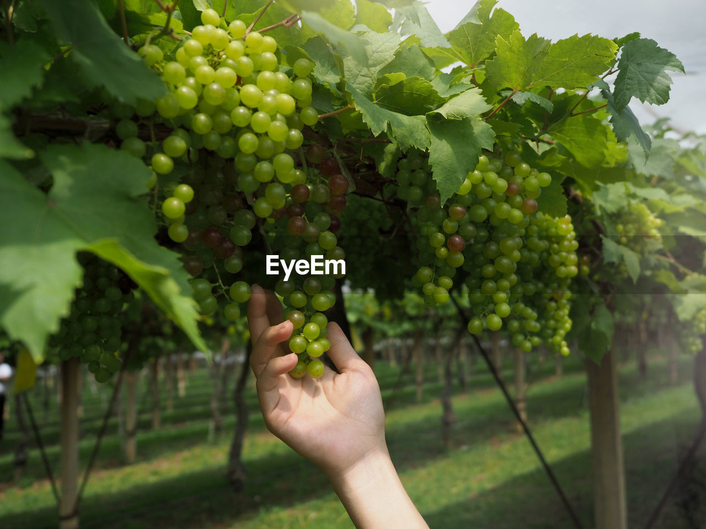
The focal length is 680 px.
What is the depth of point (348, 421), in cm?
86.3
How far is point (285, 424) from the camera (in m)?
0.829
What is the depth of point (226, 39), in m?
0.654
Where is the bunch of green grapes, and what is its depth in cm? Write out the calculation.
Pixel: (95, 318)
Edges: (88, 369), (103, 262)
Apparent size = √((103 − 88)² + (369 − 262)²) = 108 px
Actual size ≈ 12.8 cm
Distance = focal length × actual size / apparent size = 680 × 12.8 / 108 = 80.6 cm
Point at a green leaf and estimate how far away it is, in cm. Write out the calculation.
Pixel: (452, 150)
Edges: (441, 203), (471, 118)
Apparent size = √((471 − 441)² + (203 − 118)²) = 90 px
Actual size ≈ 10.2 cm
Distance = focal length × actual size / apparent size = 680 × 10.2 / 90 = 77.1 cm
